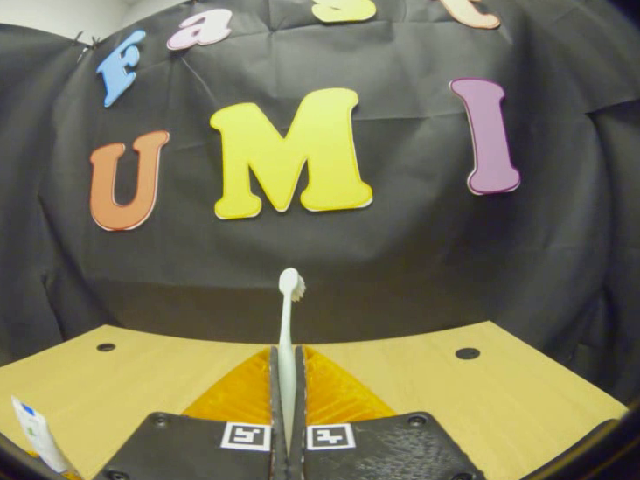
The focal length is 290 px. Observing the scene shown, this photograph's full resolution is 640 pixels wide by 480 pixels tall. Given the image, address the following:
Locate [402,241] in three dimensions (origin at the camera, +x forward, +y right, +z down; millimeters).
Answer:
(549, 167, 5)

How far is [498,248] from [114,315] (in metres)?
0.985

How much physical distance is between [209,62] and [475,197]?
2.455ft

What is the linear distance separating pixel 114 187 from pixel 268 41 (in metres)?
0.597

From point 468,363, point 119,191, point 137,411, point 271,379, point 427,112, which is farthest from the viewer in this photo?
point 119,191

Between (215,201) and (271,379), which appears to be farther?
(215,201)

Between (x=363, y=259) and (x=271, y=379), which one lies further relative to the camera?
(x=363, y=259)

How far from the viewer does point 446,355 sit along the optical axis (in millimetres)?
491

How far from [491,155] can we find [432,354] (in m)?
0.484

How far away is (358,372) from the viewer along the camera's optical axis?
0.478 m

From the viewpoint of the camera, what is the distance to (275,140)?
557 millimetres

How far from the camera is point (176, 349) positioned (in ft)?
1.804

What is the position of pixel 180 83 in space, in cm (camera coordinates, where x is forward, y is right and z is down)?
(56.9, -36.5, -47.5)

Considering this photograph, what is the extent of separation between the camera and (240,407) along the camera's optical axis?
0.273 ft

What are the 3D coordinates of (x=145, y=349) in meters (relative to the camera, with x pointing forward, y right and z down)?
(0.524, -0.406, 0.306)

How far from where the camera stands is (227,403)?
0.279ft

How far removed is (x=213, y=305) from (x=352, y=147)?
1.633ft

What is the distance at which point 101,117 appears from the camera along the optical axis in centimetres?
55.5

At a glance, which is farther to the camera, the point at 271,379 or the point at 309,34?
the point at 309,34

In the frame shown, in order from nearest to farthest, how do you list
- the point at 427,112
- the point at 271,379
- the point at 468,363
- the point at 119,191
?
1. the point at 271,379
2. the point at 468,363
3. the point at 427,112
4. the point at 119,191

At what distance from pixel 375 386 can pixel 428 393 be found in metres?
0.098

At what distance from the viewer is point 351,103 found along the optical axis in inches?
20.77

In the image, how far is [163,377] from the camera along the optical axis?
422mm
